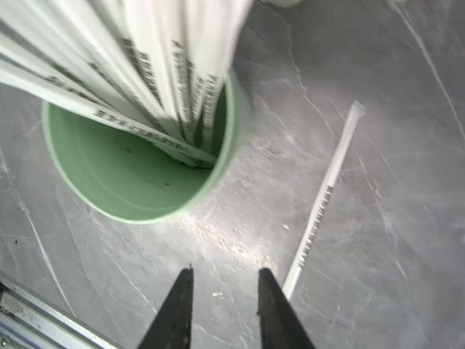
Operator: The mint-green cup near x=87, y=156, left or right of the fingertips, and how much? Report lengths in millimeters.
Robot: left: 82 mm
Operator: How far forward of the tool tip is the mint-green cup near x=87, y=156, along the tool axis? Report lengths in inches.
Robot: roughly 2.6 in
